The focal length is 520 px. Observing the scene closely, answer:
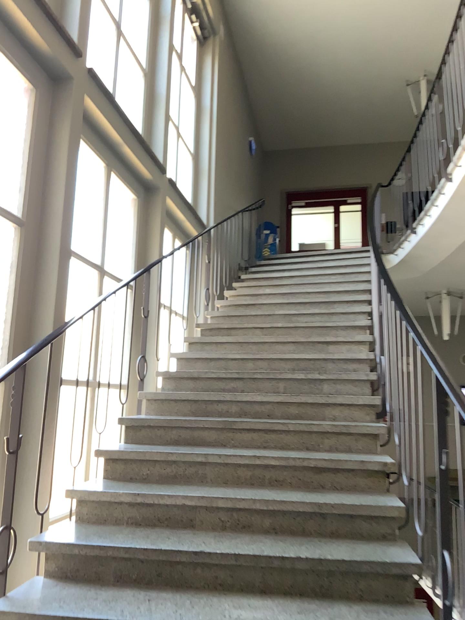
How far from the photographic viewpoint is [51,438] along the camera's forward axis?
9.10 ft

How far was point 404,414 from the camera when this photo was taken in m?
2.77

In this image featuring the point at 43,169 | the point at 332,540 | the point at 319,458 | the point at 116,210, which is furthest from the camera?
the point at 116,210

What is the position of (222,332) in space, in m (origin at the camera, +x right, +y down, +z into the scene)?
(-0.08, 0.26, 4.70)

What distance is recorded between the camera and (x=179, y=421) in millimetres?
3324

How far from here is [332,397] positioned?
3.50 metres

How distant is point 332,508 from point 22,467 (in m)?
1.47

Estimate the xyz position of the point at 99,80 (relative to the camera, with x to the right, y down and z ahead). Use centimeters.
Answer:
(-94, -159, 369)

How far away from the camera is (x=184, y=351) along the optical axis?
4.45 meters

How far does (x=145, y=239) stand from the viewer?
4719 mm

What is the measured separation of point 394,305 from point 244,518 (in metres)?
1.63

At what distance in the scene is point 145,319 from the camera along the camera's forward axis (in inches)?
140

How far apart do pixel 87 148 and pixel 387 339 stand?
2.49 metres

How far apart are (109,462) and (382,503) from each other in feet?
4.78

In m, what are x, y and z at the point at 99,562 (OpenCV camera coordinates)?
(-0.55, 1.07, 2.14)

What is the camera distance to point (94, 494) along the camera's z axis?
8.34 ft

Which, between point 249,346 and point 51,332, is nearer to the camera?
point 51,332

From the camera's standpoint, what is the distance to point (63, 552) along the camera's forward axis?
217 centimetres

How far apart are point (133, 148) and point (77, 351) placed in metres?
1.72

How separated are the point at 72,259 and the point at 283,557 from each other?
242 cm

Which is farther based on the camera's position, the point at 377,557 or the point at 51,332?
the point at 51,332

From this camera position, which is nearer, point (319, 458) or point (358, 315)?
point (319, 458)

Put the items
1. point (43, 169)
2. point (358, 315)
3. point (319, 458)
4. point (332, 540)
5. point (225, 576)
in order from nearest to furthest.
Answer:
point (225, 576) → point (332, 540) → point (319, 458) → point (43, 169) → point (358, 315)
